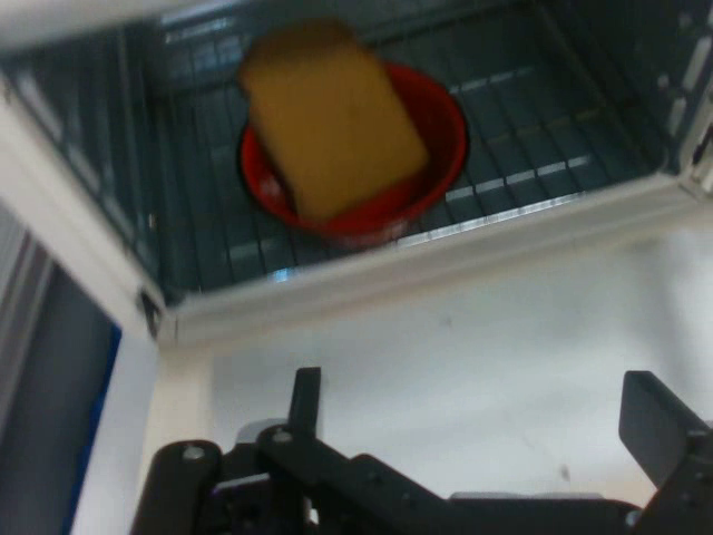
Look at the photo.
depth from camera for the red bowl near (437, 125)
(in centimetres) Approximately 47.9 centimetres.
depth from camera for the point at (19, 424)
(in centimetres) Approximately 49.3 centimetres.
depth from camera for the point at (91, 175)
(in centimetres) Approximately 39.4 centimetres.
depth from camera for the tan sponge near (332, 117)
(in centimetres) Approximately 47.1 centimetres.
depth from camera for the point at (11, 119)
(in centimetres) Approximately 31.6 centimetres.
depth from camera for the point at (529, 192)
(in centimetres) Approximately 53.4 centimetres.
